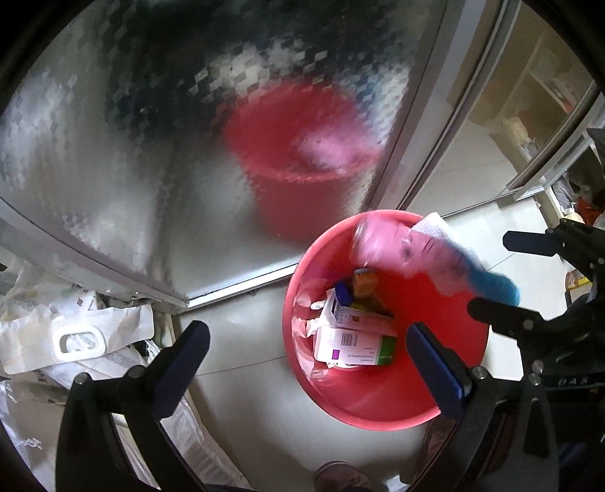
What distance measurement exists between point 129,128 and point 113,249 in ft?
0.427

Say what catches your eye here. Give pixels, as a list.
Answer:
- textured glass door (151, 151)

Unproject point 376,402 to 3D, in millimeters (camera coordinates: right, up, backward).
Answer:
(79, -165, -212)

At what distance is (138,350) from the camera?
232 millimetres

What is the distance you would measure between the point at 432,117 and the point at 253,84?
147mm

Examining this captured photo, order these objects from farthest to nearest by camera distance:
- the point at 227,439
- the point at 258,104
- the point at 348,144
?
the point at 227,439 → the point at 348,144 → the point at 258,104

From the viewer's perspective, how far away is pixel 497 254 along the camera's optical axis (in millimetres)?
419

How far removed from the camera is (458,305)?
0.702 ft

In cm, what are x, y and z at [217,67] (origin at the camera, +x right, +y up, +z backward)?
(-4.3, 8.9, -7.8)

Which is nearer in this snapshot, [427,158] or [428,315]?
[427,158]

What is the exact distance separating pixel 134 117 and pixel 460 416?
0.188 meters

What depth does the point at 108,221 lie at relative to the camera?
0.425 feet

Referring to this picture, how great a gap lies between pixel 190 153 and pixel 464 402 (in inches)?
7.09

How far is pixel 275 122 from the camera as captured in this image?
124mm

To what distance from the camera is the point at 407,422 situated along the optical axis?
0.148 metres

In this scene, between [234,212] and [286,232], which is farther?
[286,232]

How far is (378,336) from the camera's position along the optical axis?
0.999 feet

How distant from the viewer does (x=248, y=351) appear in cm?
34.7
